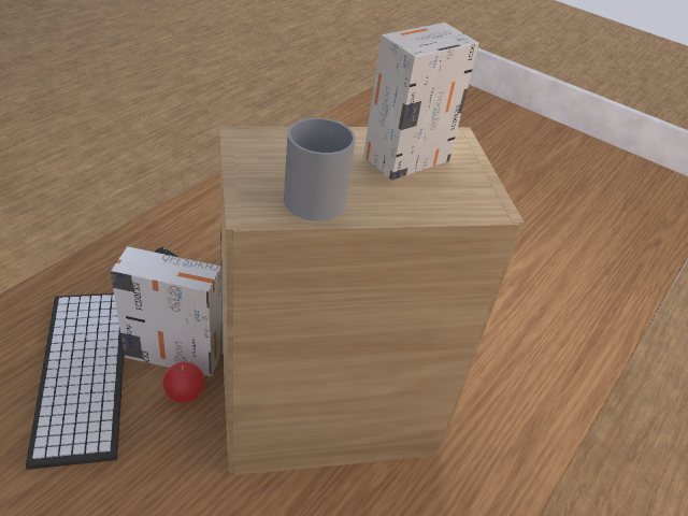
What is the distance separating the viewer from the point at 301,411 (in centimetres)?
96.0

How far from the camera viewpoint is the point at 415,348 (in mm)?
907

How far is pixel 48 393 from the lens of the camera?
1.097 meters

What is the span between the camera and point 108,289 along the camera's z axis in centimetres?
130.7

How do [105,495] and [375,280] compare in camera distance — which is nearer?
[375,280]

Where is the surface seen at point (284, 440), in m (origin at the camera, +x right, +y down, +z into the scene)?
(-0.089, 0.271, 1.002)

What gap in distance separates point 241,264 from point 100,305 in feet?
2.009

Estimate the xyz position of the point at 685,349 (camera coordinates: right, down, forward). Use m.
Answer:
(1.244, 0.335, 2.452)

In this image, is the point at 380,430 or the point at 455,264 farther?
the point at 380,430

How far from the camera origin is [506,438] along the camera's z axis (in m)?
1.150

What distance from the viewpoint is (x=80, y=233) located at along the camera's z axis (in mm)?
2565

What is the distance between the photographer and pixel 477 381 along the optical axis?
1.237m

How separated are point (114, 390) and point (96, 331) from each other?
13.9cm

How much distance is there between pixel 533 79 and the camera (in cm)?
199.2

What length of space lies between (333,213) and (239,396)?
316mm

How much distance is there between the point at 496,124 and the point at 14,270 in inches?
67.82

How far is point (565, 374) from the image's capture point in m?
1.271

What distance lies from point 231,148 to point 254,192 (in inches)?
3.68

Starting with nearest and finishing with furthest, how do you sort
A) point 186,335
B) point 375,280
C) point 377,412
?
1. point 375,280
2. point 377,412
3. point 186,335

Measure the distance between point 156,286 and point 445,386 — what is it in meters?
0.470

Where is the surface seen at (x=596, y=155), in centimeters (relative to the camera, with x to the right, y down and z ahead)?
(70.8, -28.8, 188.9)

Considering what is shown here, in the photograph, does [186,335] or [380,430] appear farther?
[186,335]

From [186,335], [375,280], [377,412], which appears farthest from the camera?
[186,335]
